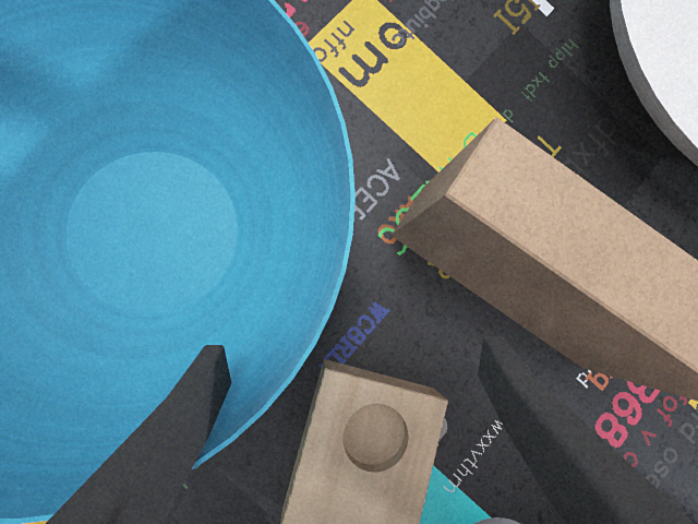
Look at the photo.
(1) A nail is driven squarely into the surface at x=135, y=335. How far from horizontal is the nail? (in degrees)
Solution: 57 degrees
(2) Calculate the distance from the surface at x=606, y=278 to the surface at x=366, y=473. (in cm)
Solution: 10.9 cm
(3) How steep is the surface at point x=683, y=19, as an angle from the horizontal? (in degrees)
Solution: 0 degrees
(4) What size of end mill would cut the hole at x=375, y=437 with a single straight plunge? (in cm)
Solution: 2.6 cm
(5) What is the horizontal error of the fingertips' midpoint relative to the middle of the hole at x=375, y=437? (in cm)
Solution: 3.9 cm
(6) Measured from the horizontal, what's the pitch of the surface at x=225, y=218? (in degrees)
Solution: 0 degrees
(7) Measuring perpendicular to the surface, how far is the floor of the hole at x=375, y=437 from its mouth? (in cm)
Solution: 0.6 cm
